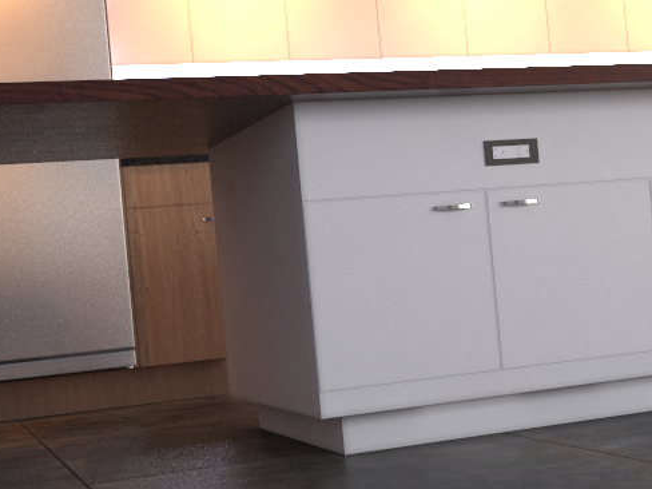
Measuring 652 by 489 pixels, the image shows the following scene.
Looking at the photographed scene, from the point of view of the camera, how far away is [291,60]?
5.83 metres

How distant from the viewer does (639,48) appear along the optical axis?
6.50 metres

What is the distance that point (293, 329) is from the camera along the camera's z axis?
124 inches

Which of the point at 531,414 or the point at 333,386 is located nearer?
the point at 333,386

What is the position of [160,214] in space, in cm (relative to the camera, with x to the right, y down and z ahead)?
(-70, -13, 501)

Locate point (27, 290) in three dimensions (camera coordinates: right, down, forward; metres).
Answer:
(-1.20, 0.19, 4.74)

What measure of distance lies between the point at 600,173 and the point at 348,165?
75cm

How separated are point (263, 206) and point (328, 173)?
0.35 metres

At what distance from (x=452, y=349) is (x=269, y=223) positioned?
24.2 inches

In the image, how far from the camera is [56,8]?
4.85 meters

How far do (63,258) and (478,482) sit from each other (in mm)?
2733

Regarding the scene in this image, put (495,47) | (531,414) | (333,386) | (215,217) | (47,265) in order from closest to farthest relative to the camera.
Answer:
(333,386) < (531,414) < (215,217) < (47,265) < (495,47)

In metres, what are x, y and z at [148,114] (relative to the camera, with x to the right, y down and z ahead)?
(-0.45, -0.33, 2.98)

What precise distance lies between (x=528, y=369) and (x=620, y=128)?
73 centimetres

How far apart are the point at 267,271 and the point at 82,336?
1734mm

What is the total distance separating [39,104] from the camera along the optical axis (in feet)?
8.82

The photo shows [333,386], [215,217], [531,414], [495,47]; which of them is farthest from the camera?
[495,47]

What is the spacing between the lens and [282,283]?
3197 mm

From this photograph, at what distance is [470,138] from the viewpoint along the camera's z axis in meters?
3.16

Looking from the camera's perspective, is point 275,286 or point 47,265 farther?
point 47,265

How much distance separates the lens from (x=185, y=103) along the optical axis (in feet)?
9.38

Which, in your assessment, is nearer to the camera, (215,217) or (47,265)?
(215,217)

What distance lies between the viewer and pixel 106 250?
4877 mm
